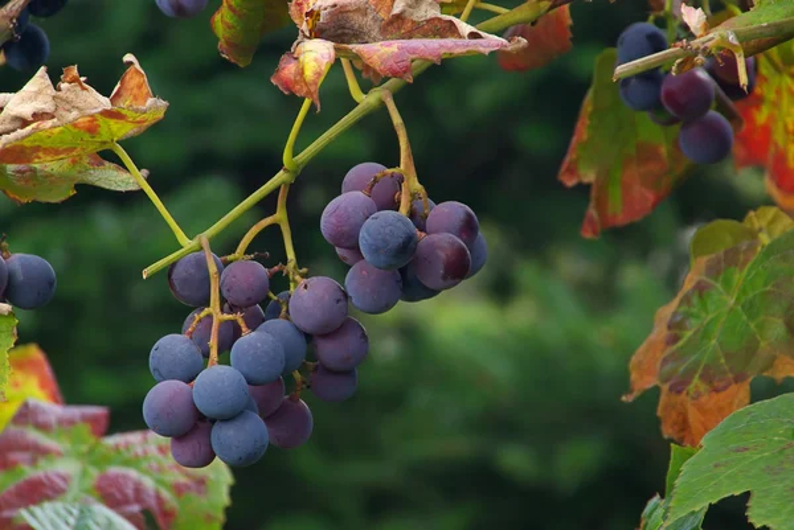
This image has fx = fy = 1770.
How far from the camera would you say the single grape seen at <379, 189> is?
46.1 centimeters.

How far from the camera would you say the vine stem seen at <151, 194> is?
46.4 centimeters.

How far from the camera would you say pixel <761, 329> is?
52.1 centimeters.

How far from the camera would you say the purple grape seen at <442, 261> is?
44.2 centimeters.

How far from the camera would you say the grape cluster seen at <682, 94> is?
54.4 centimeters.

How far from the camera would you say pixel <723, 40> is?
42.1 centimeters.

